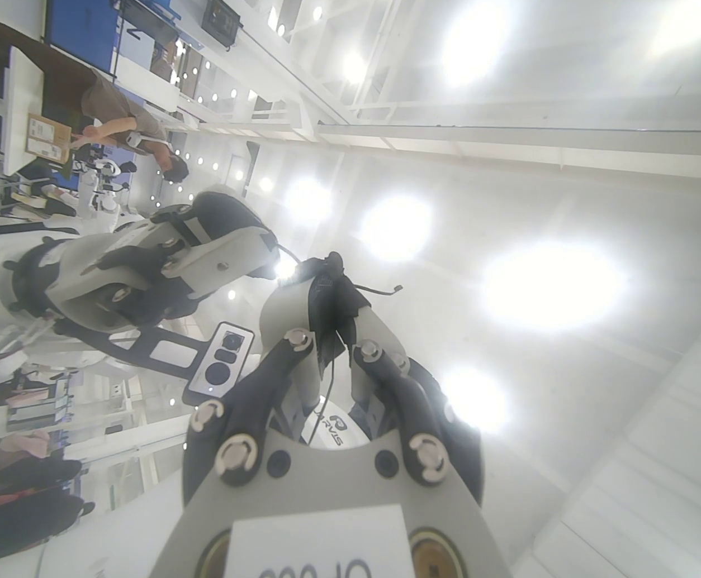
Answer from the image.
Less than 1.6 m from the camera: is that where the spot at [278, 50] is? no
which is nearer, the spot at [239, 118] or the spot at [425, 236] spot at [425, 236]
Which is closest to the camera between the spot at [450, 69] and the spot at [223, 18]? spot at [223, 18]
